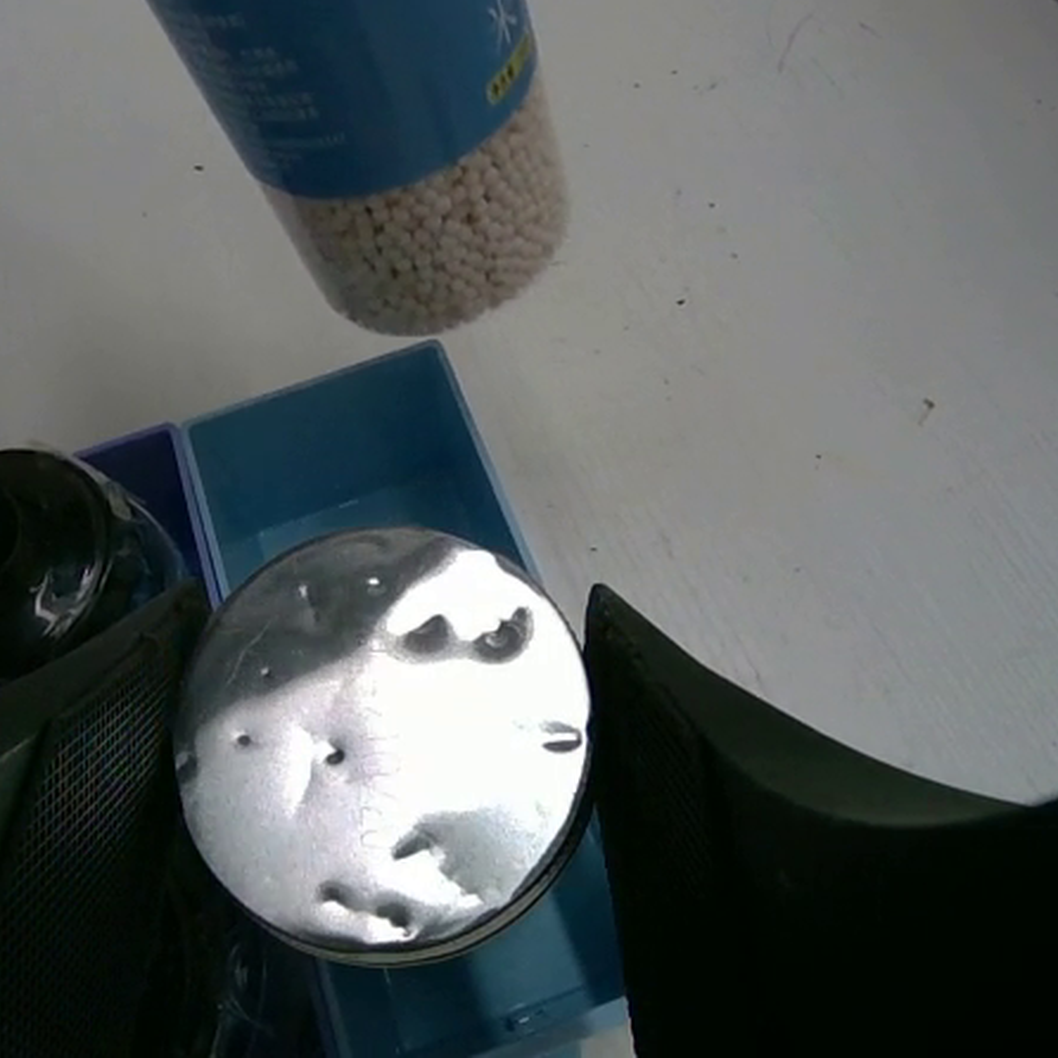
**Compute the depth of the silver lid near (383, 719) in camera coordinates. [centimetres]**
12.1 centimetres

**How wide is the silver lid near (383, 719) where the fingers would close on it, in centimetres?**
5.3 centimetres

